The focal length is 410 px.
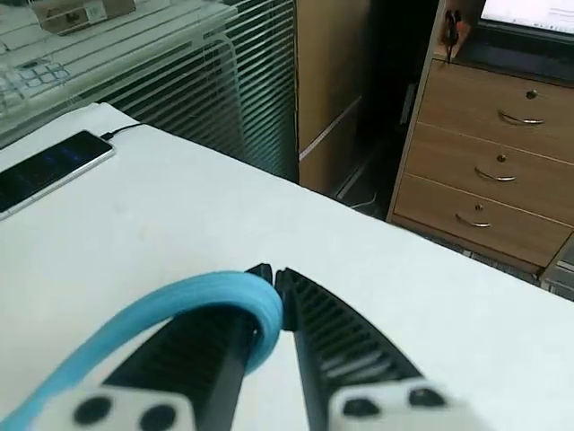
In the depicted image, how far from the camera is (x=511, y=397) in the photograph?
34.5 centimetres

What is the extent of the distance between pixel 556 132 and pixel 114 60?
42.76 inches

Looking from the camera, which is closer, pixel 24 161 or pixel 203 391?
pixel 203 391

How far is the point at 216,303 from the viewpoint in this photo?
0.114 metres

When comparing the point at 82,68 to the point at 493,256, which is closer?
the point at 82,68

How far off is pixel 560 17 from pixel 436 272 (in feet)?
3.034

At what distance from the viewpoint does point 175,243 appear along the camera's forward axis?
479 mm

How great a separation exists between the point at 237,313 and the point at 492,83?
119.0cm

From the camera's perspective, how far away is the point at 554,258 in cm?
131.1

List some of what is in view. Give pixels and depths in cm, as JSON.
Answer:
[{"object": "phone", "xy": [49, 170], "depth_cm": 55.1}]

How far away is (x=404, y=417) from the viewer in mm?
77

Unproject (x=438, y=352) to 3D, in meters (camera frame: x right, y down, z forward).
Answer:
(0.142, 0.130, 0.374)

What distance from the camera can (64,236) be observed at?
1.599ft

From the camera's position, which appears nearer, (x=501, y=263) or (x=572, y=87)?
(x=572, y=87)

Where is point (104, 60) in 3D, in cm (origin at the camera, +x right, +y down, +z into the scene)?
(-30.8, -25.8, 70.1)

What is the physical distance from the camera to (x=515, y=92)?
107.6 cm

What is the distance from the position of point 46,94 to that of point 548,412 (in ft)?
2.433

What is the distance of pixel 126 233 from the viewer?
0.491m
